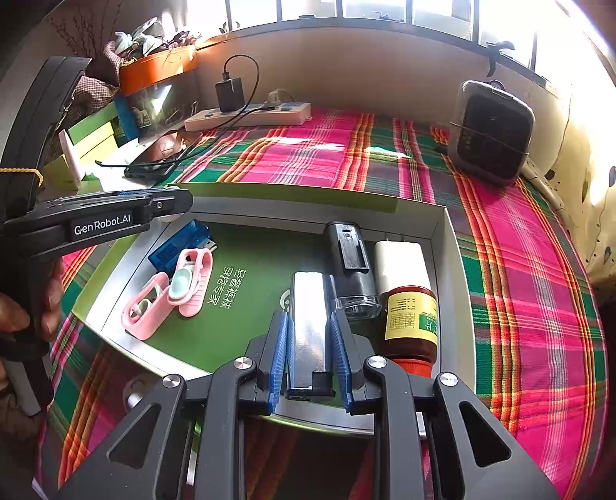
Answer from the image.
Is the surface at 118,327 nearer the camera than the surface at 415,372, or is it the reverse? The surface at 415,372
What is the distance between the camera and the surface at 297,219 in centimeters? ~18.4cm
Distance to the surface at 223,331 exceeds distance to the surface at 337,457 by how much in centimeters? ~4.6cm
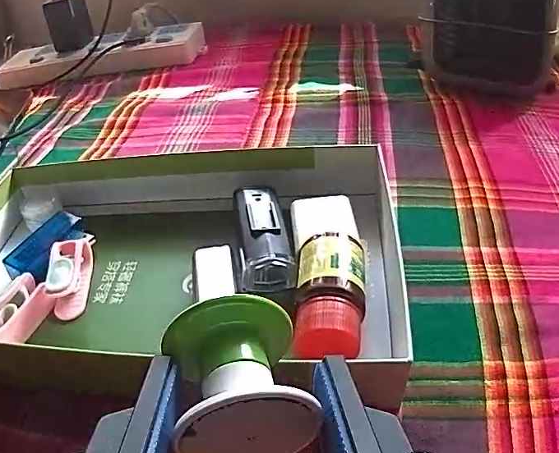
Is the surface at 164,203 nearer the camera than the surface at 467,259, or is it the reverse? The surface at 467,259
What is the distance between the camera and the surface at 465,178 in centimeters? ~31.2cm
